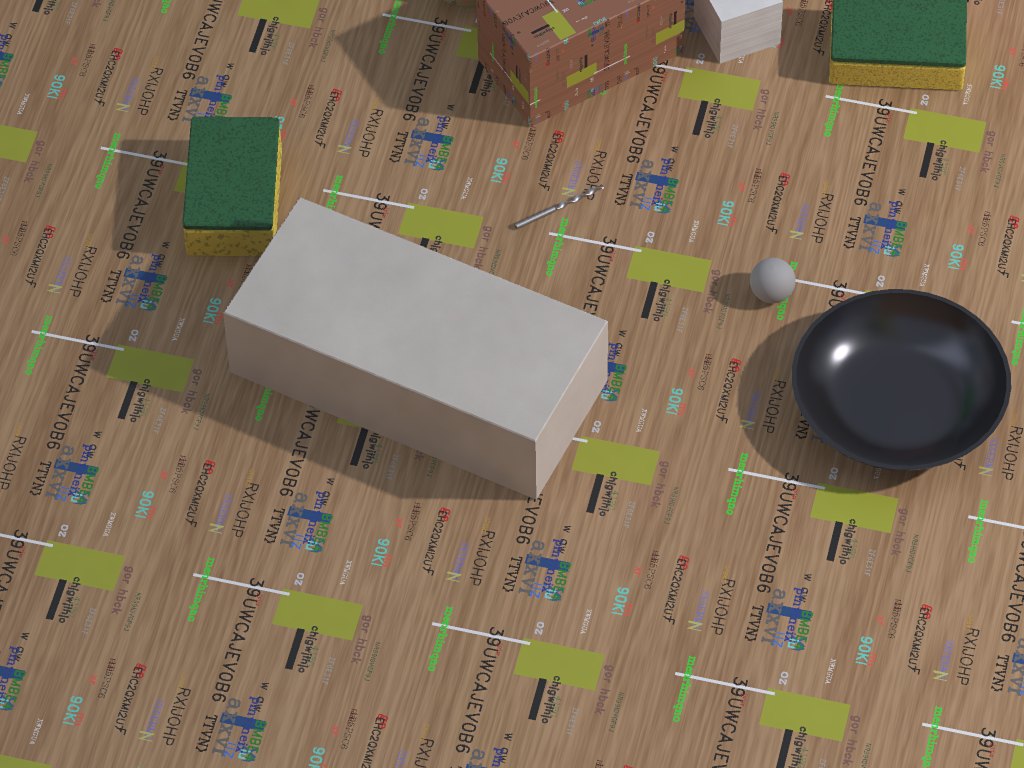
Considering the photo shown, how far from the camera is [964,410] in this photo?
2782mm

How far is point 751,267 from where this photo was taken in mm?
2855

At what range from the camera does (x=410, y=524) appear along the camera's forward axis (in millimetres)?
2745

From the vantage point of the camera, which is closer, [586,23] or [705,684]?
[705,684]

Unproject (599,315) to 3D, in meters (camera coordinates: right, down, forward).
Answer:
(0.057, -0.045, 2.835)

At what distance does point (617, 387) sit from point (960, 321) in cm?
22.6

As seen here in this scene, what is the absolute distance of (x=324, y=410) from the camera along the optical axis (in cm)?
279.3

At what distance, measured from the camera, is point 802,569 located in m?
2.723

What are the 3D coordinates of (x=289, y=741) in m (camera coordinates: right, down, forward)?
(-0.136, 0.219, 2.657)

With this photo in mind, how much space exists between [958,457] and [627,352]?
23.3 centimetres

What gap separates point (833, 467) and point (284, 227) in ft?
1.264

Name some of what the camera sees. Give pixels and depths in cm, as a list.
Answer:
- sponge [899,43]: 292.0 cm

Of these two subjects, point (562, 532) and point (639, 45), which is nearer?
point (562, 532)

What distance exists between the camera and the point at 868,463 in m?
2.732

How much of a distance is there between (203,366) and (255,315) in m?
0.078

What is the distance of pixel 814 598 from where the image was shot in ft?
8.892

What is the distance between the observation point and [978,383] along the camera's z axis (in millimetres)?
2787
